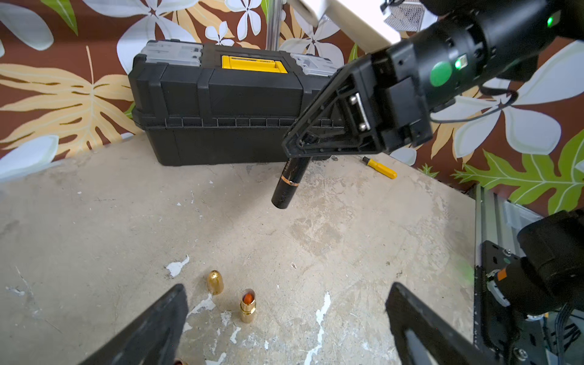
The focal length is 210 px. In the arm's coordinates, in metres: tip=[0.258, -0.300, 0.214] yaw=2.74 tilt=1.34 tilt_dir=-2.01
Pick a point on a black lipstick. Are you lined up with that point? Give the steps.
Black lipstick: at (289, 183)
Going straight down, the gripper lands: below the image
Offset right in the image: about 0.005 m
Offset up in the image: about 0.113 m
Image right, in the arm's axes = (cos(yaw), sin(yaw)) = (cos(2.74), sin(2.74)) = (-0.920, 0.391)
Image up, in the arm's axes = (-sin(yaw), cos(yaw)) = (-0.391, -0.920)
Move = offset right * image right + offset up * image up = 0.005 * (-0.920, 0.391) + 0.113 * (-0.391, -0.920) = (-0.049, -0.102) m
Target = tip + move = (0.258, -0.300) + (-0.049, -0.102) = (0.209, -0.402) m
Distance to move = sqrt((-0.049)^2 + (-0.102)^2) = 0.113 m
Lined up (within 0.02 m)? 0.113 >= 0.02, so no
